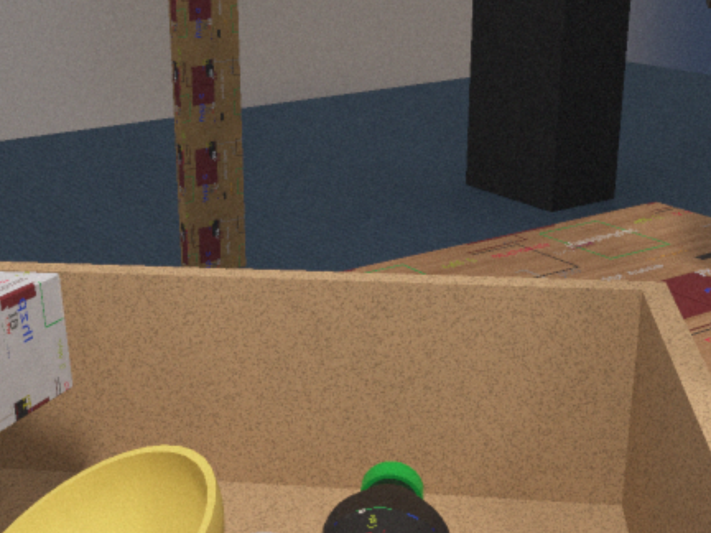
Find which of the surface at (413, 265) and the surface at (325, 487) lies farther from the camera.
The surface at (413, 265).
From where this photo was taken, how far away is the surface at (188, 502)? No need to be exact.
385 mm.
Looking at this photo, would you say the surface at (203, 324) is nearer to the camera than the surface at (705, 426)?
No.
